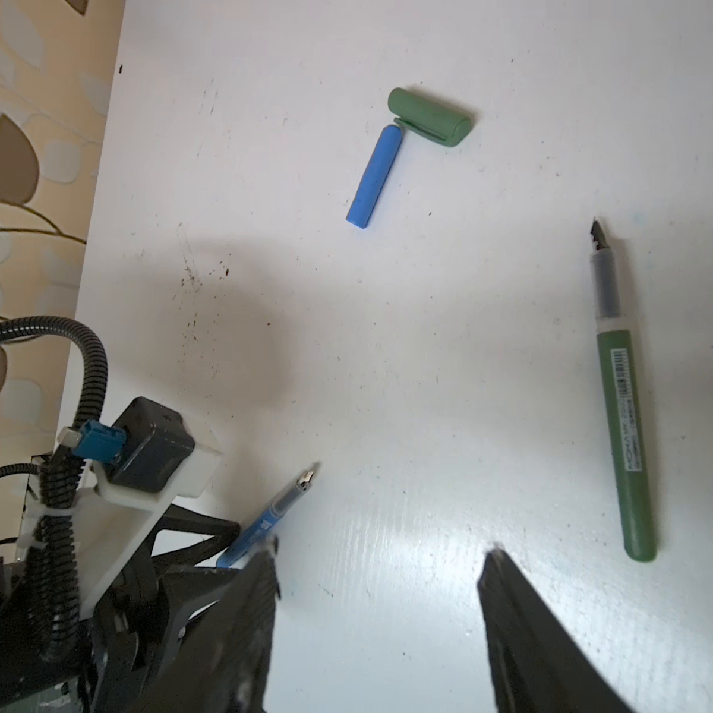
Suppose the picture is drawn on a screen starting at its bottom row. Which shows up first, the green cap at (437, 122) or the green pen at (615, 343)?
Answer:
the green pen
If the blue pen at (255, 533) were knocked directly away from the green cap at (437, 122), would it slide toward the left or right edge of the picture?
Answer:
left
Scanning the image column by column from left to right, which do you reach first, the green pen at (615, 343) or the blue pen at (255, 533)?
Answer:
the blue pen
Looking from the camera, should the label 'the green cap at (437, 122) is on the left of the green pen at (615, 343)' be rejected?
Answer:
no
